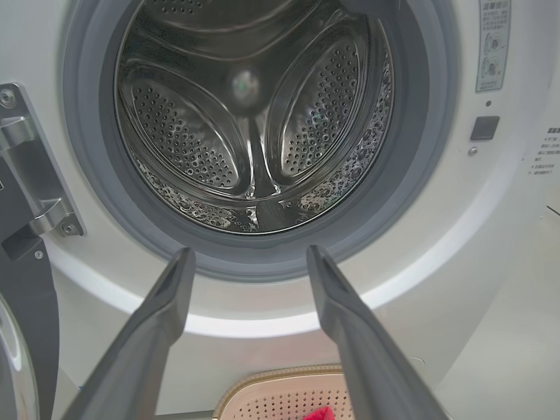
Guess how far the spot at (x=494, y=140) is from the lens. 26.5 centimeters.
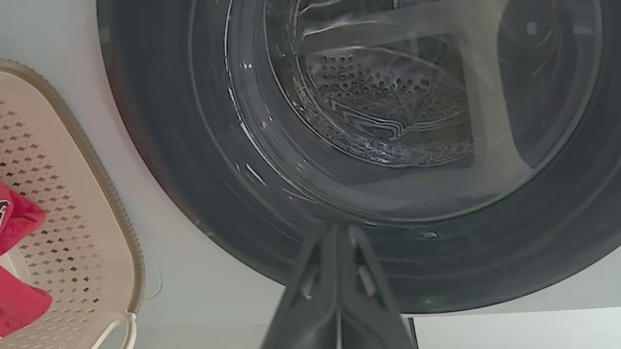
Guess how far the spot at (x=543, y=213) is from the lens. 38.5 centimeters.
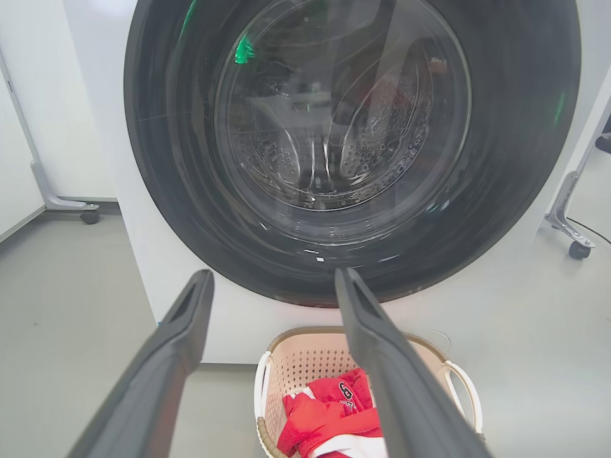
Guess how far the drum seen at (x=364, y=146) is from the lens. 40.7 centimeters.
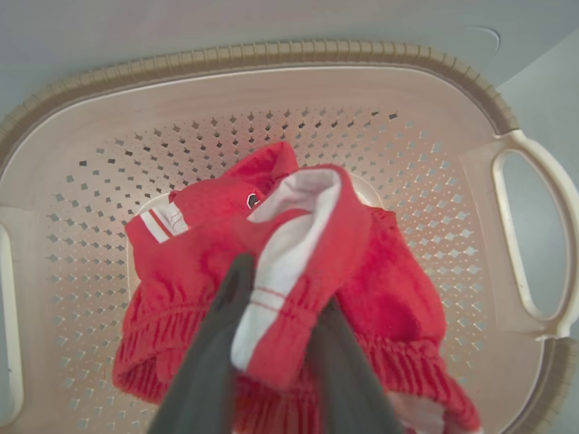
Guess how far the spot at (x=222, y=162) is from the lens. 21.0 centimeters.
